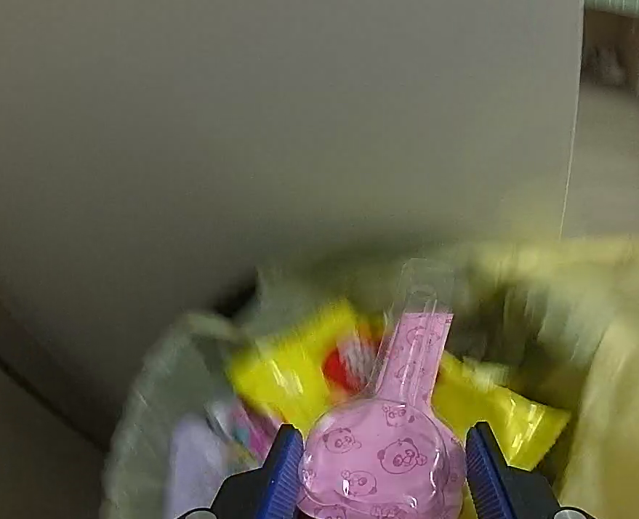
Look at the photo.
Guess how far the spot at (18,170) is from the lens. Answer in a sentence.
The spot at (18,170) appears at a camera distance of 236 mm.

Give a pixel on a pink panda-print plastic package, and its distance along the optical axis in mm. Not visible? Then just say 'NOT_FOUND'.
(383,468), 117 mm

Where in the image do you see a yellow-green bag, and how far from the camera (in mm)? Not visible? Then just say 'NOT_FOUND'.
(637,431), 95 mm

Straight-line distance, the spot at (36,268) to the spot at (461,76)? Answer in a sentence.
The straight-line distance between the spot at (36,268) and the spot at (461,76) is 326 mm.

